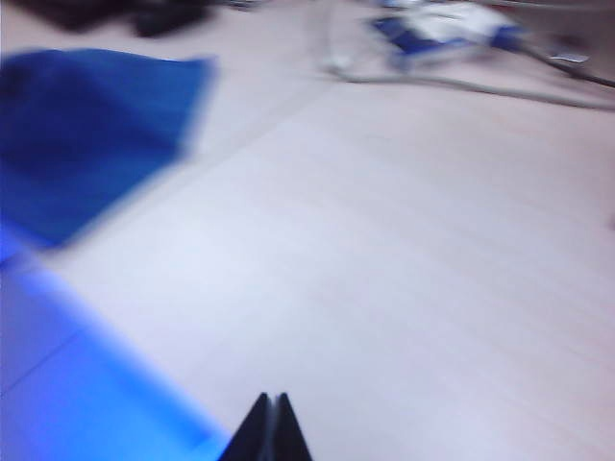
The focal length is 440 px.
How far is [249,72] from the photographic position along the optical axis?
503mm

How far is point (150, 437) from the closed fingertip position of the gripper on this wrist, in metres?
0.189

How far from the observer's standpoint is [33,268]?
308mm

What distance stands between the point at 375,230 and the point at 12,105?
1.064ft

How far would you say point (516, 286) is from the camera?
13.32 inches

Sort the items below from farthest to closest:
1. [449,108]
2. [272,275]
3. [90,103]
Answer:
1. [449,108]
2. [90,103]
3. [272,275]

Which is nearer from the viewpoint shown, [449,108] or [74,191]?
[74,191]

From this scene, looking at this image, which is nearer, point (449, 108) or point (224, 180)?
point (224, 180)

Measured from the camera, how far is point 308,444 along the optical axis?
0.251 meters

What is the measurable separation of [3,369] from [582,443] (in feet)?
1.159

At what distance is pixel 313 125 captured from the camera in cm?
45.0

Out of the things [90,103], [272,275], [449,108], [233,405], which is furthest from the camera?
[449,108]

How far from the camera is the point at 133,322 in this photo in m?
0.291

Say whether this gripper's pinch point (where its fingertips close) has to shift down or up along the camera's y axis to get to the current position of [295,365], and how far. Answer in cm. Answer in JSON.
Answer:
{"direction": "down", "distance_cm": 5.0}

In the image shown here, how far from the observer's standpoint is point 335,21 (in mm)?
599

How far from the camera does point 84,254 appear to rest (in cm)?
32.3

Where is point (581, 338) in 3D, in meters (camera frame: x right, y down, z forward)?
(0.192, 0.078, 0.314)

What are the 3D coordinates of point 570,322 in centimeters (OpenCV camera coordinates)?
(18.8, 6.8, 32.1)

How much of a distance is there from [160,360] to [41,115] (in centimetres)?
24.7

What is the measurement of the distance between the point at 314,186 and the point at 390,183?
71mm

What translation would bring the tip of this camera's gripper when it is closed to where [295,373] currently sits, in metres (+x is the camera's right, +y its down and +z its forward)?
(-0.002, 0.054, 0.182)

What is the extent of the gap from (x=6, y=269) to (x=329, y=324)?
22.8 centimetres

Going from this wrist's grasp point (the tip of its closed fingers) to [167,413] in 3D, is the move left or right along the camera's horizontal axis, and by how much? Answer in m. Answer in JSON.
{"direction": "left", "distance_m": 0.076}

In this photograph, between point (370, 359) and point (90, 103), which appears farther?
point (90, 103)

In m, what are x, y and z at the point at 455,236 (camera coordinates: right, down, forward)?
(0.120, 0.006, 0.367)

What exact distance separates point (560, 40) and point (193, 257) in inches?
21.40

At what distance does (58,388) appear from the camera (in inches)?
10.18
